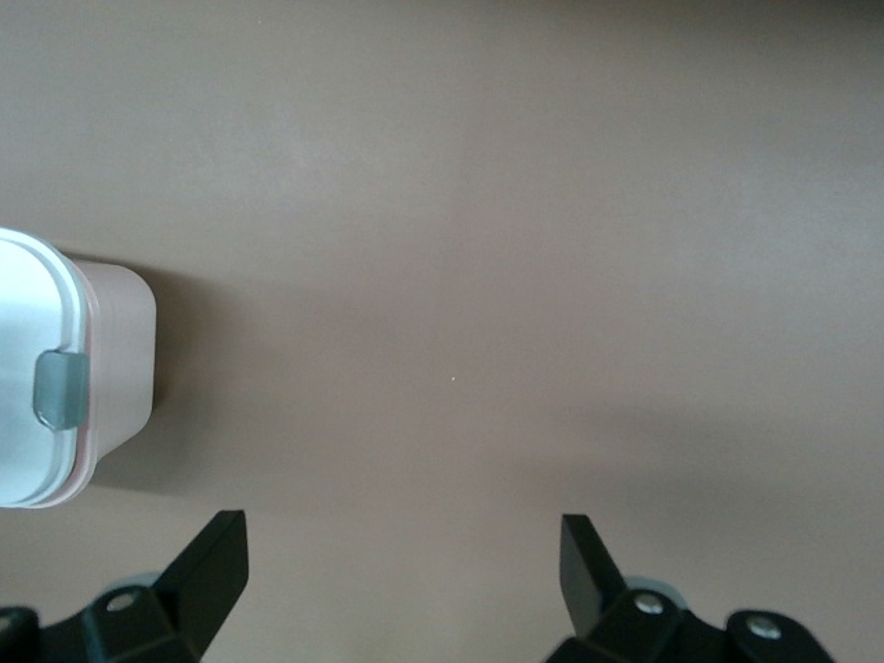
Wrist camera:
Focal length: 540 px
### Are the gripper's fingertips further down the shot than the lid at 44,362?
Yes.

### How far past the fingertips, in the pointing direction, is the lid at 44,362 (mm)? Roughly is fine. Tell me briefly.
Around 277mm forward.

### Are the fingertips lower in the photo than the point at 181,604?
No.

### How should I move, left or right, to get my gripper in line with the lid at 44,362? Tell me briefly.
Left!

